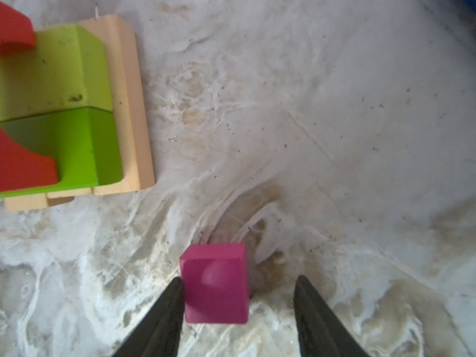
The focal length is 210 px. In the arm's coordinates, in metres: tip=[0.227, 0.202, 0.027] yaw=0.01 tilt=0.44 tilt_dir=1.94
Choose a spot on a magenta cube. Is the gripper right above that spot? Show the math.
Magenta cube: at (214, 264)
Where the gripper would land: (237, 288)
Error right in the image ≈ -0.010 m
Error up in the image ≈ 0.011 m
Image right, in the arm's axes = (cos(yaw), sin(yaw)) = (cos(0.01), sin(0.01)) = (1.000, 0.010)
Image up, in the arm's axes = (-sin(yaw), cos(yaw)) = (-0.010, 1.000)
Move = error right × image right + error up × image up = -0.010 × (1.000, 0.010) + 0.011 × (-0.010, 1.000) = (-0.010, 0.011) m
Target = tip + move = (0.227, 0.202) + (-0.010, 0.011) = (0.217, 0.213) m
Distance to move = √((-0.010)² + 0.011²) = 0.015 m
Lined up (within 0.02 m)? 0.015 < 0.02, so yes
